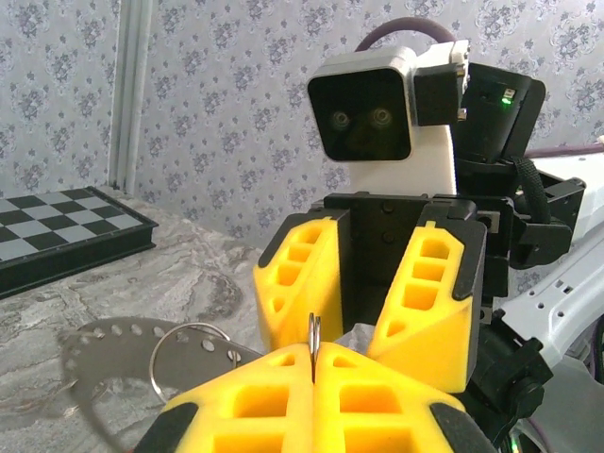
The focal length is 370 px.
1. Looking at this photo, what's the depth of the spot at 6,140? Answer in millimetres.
About 600 mm.
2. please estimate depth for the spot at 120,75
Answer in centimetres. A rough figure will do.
About 76 cm.
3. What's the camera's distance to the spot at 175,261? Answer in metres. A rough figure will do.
About 0.60 m.
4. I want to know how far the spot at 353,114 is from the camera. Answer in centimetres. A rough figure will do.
About 15 cm.
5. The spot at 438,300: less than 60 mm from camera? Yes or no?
No.
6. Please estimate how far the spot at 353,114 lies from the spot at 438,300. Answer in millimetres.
About 83 mm.
